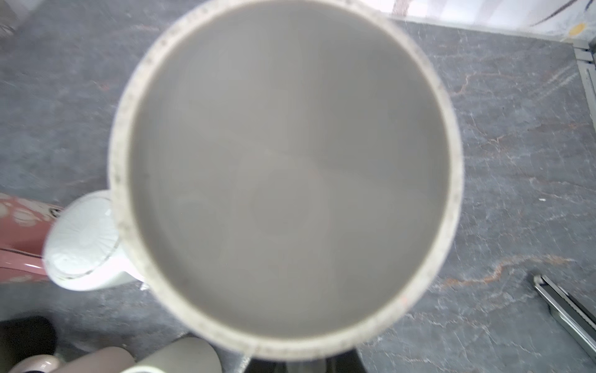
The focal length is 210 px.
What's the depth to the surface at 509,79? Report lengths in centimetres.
36.2

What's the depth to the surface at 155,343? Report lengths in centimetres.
24.8

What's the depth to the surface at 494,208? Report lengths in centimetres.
28.9

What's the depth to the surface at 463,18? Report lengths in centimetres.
43.2

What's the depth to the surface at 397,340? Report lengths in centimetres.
24.1

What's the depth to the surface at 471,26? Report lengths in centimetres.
42.4

